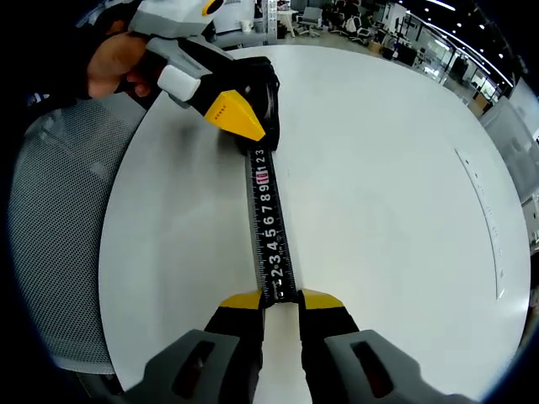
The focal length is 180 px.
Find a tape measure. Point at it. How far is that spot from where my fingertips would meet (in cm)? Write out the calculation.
Where the fingertips would meet: pixel (281, 288), depth ~ 12.5 cm
Tape measure: pixel (272, 252), depth ~ 12.5 cm
Ahead = object depth - fingertip depth = 12.5 - 12.5 = 0.0 cm
Right of the fingertips ~ -0.7 cm
Down from the fingertips ~ -2.9 cm
Straight-line distance = sqrt(ahead**2 + right**2 + down**2) = sqrt(0.0**2 + (-0.7)**2 + (-2.9)**2) = 3.0 cm
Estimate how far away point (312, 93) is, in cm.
23.0
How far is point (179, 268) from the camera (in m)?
0.131
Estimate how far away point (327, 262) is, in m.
0.134
